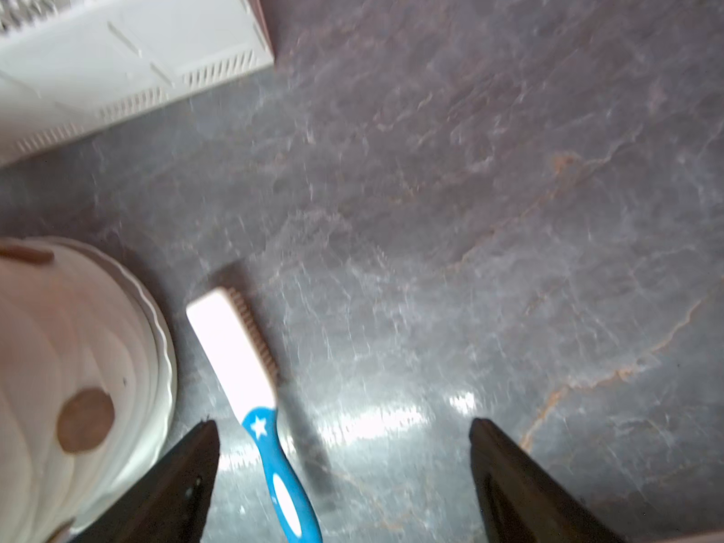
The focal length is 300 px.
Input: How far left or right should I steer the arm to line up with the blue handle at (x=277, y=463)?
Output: Taken left-right from the claw, the blue handle at (x=277, y=463) is located 0.043 meters left.
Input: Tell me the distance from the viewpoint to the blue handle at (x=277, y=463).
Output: The distance from the camera to the blue handle at (x=277, y=463) comes out to 0.205 meters.
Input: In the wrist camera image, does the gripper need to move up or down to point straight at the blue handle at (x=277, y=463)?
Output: As shown by the wrist cam, the gripper reaches the blue handle at (x=277, y=463) in aim by moving down.
